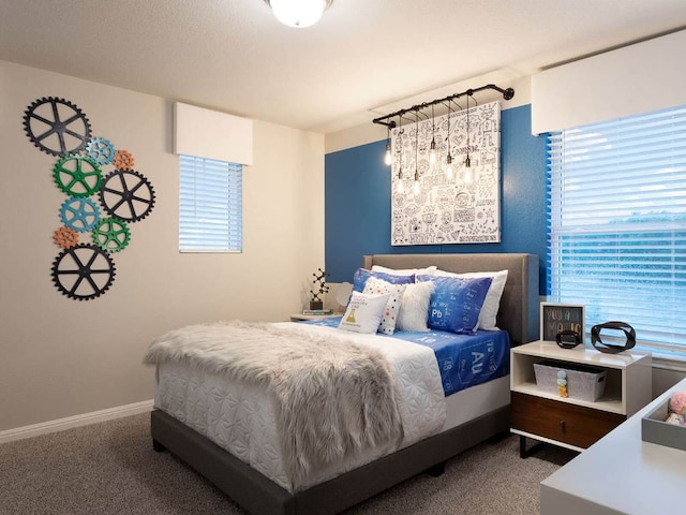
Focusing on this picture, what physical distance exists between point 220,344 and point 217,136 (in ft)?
7.20

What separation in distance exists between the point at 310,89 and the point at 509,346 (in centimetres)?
244

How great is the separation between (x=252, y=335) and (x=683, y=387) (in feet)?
6.73

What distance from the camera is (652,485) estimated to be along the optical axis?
88cm

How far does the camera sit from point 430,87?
142 inches

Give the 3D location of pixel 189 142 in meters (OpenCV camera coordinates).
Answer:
(-1.30, -0.97, 3.87)

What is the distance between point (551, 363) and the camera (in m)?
2.90

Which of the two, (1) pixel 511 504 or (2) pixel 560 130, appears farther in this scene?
(2) pixel 560 130

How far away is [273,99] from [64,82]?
1.53 metres

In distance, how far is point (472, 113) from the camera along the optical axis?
3.59m

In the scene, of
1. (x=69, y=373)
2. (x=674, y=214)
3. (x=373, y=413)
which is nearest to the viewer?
(x=373, y=413)

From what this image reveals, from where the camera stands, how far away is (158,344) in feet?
9.29

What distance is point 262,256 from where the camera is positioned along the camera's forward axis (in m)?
4.45

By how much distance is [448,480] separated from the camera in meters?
2.50

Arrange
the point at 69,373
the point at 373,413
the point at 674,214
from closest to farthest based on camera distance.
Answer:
1. the point at 373,413
2. the point at 674,214
3. the point at 69,373

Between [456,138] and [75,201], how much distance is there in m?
2.94

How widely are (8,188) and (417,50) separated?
2888 mm

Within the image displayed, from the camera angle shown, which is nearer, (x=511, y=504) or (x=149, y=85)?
(x=511, y=504)

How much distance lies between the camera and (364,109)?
4191 mm

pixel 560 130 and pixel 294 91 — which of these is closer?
pixel 560 130

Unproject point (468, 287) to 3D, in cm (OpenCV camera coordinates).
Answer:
(85, 20, 309)

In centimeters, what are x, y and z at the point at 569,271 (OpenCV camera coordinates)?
(158, 10, 320)

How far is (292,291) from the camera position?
4691mm
